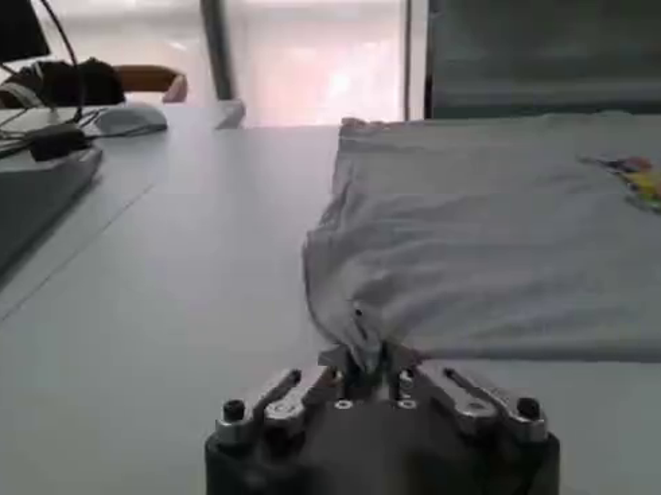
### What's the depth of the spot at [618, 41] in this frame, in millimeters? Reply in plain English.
The depth of the spot at [618, 41] is 1337 millimeters.

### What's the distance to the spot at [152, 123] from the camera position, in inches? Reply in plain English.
In camera coordinates, the spot at [152, 123] has a depth of 26.0 inches.

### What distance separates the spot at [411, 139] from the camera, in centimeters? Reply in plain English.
From where the picture was taken, the spot at [411, 139] is about 54.8 centimeters away.

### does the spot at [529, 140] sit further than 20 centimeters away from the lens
yes

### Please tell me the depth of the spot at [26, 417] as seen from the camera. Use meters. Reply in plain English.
From the viewpoint of this photo, the spot at [26, 417] is 0.215 meters away.

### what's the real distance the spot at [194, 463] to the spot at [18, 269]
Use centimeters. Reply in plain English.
Straight-line distance, the spot at [194, 463] to the spot at [18, 269]: 24.4 centimeters.

